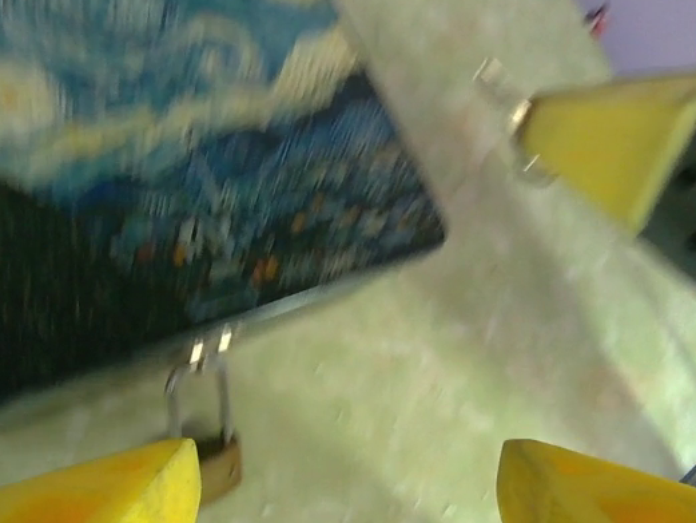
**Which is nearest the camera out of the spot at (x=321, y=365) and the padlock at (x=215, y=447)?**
padlock at (x=215, y=447)

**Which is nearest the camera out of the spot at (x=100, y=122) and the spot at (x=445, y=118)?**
spot at (x=100, y=122)

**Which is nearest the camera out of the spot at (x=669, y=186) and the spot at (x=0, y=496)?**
spot at (x=0, y=496)

